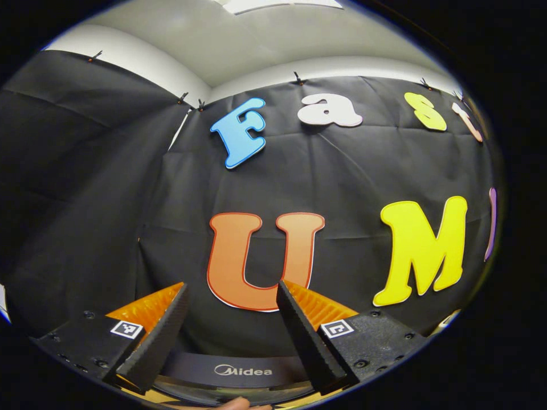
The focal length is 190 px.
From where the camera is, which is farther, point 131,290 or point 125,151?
point 125,151

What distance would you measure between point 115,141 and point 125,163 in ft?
0.380

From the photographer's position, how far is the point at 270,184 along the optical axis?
19.46 inches

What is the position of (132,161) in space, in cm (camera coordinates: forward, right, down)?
(51.0, -52.1, -19.5)

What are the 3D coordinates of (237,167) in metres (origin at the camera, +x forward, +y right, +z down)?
(0.552, -0.110, -0.137)

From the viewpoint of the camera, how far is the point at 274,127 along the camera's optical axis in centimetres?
56.6

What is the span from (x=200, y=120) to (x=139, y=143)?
1.049 ft

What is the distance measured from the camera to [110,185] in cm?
43.0

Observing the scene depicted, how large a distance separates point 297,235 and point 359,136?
0.372 m

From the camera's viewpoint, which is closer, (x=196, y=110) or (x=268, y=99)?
(x=268, y=99)

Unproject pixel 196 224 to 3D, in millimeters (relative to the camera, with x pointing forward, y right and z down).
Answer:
(485, -222, 66)

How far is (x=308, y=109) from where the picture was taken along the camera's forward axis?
1.794ft

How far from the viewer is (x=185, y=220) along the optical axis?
1.621 ft

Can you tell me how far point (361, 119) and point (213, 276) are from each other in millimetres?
681

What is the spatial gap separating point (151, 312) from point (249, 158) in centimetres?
53.8

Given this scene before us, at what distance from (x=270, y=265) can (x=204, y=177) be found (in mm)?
385

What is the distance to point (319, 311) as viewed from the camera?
0.313 ft

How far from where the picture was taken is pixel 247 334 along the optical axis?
0.328m

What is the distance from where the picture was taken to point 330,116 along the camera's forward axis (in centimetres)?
51.0

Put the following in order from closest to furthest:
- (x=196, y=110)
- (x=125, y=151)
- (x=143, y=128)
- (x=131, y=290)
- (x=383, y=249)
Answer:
(x=383, y=249) → (x=131, y=290) → (x=125, y=151) → (x=143, y=128) → (x=196, y=110)

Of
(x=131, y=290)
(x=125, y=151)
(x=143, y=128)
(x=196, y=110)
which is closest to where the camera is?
(x=131, y=290)

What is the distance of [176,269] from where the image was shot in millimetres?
420

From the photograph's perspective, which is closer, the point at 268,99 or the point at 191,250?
the point at 191,250
